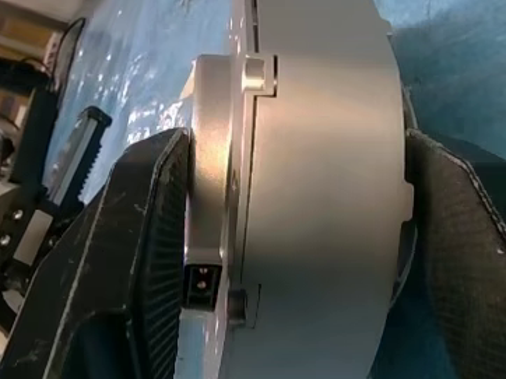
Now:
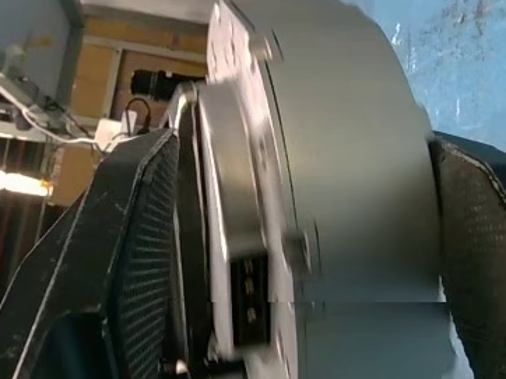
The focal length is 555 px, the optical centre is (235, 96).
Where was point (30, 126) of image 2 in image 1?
out of view
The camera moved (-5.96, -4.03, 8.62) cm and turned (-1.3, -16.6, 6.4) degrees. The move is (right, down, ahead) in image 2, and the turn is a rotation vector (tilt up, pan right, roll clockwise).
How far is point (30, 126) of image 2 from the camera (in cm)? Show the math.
Same point in image 1: out of view, so can't triangulate
Depth by eye ≈ 108.5 cm
